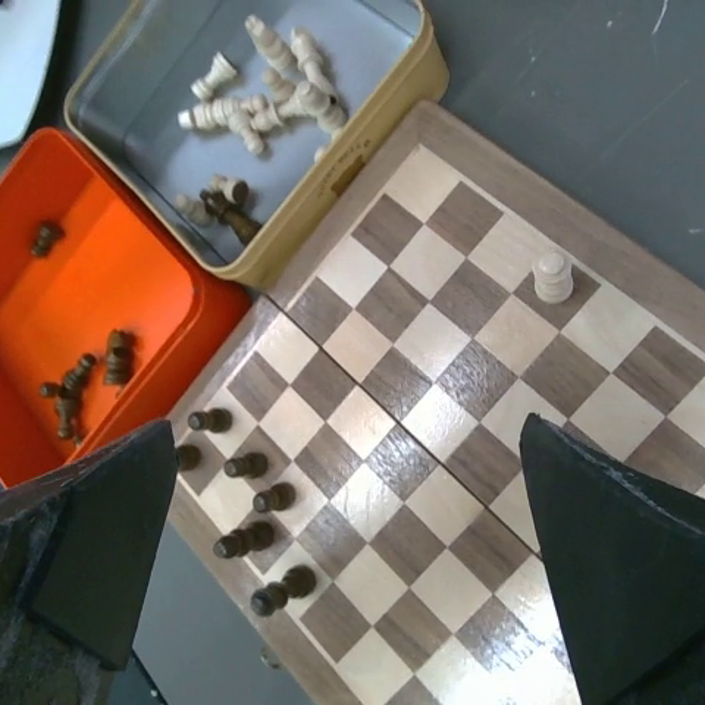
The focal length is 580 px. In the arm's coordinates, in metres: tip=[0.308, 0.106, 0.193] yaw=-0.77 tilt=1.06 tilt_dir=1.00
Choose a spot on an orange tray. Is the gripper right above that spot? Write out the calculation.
Orange tray: pixel (3, 319)
Spot straight below the gripper: (453, 440)
Error right in the picture ≈ -0.356 m
Error up in the picture ≈ 0.091 m
Picture right, in the arm's axes = (cos(yaw), sin(yaw)) = (cos(-0.77), sin(-0.77)) = (0.718, -0.696)
Picture up, in the arm's axes = (-sin(yaw), cos(yaw)) = (0.696, 0.718)
Move = error right · picture right + error up · picture up = -0.356 · (0.718, -0.696) + 0.091 · (0.696, 0.718) = (-0.192, 0.313) m
New position = tip + move = (0.308, 0.106) + (-0.192, 0.313) = (0.116, 0.419) m
Length of the move = √((-0.192)² + 0.313²) = 0.367 m
Lined up (within 0.02 m)? 0.367 ≥ 0.02, so no
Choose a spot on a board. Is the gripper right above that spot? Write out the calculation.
Board: pixel (404, 353)
Spot straight below the gripper: (453, 440)
Error right in the picture ≈ -0.025 m
Error up in the picture ≈ 0.046 m
Picture right, in the arm's axes = (cos(yaw), sin(yaw)) = (cos(-0.77), sin(-0.77)) = (0.718, -0.696)
Picture up, in the arm's axes = (-sin(yaw), cos(yaw)) = (0.696, 0.718)
Move = error right · picture right + error up · picture up = -0.025 · (0.718, -0.696) + 0.046 · (0.696, 0.718) = (0.014, 0.050) m
New position = tip + move = (0.308, 0.106) + (0.014, 0.050) = (0.322, 0.156) m
Length of the move = √(0.014² + 0.050²) = 0.052 m
Lined up (within 0.02 m)? 0.052 ≥ 0.02, so no
